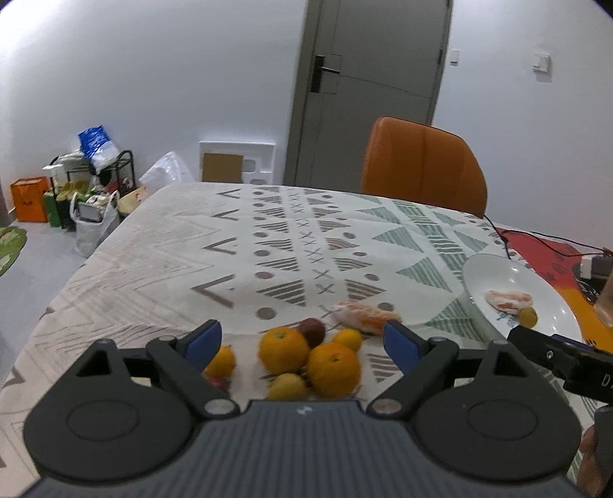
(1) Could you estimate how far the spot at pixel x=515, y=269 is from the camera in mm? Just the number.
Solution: 340
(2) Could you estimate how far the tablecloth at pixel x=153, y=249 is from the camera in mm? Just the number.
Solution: 315
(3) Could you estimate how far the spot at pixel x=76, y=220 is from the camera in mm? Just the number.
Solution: 1248
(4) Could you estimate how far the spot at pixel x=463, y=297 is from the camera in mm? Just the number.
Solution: 322
